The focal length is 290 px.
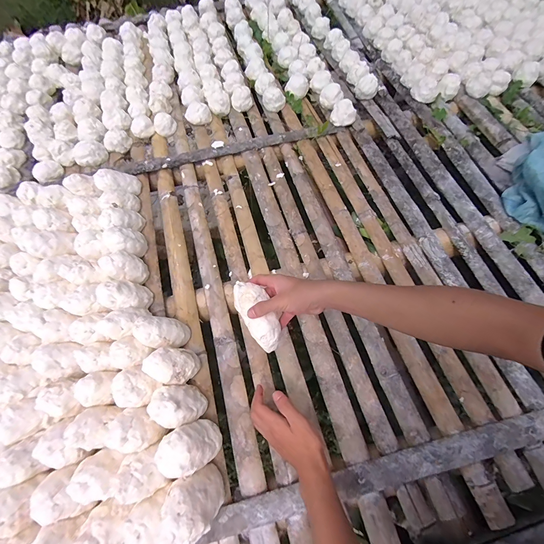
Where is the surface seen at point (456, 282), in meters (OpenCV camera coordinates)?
(0.412, 0.024, 0.644)

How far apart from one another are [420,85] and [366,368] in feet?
2.80

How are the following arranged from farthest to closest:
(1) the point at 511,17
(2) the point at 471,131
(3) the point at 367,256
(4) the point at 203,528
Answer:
(1) the point at 511,17 → (2) the point at 471,131 → (3) the point at 367,256 → (4) the point at 203,528

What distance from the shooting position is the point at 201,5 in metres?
1.12

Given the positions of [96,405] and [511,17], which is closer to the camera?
[96,405]

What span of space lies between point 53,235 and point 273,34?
0.99 m

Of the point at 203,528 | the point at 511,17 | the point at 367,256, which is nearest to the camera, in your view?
the point at 203,528

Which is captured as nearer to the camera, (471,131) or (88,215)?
(88,215)

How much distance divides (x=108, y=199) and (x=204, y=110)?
41.7cm

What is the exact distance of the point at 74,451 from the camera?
0.50 metres

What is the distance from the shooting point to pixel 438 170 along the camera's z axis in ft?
2.56

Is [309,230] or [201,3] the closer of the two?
[309,230]

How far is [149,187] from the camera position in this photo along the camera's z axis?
849 millimetres

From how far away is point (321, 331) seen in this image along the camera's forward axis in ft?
2.06

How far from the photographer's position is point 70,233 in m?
0.73

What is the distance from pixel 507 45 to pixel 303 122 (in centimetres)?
69.2

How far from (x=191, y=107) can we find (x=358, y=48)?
637mm

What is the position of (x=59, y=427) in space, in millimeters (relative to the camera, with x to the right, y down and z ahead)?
(-377, 275, 513)

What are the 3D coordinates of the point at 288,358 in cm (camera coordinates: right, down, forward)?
(3.4, 18.4, 61.5)

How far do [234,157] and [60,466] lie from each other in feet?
2.69

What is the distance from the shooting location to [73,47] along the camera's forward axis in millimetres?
1053

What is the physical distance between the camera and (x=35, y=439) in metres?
0.52

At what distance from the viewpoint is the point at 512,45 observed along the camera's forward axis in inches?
36.13
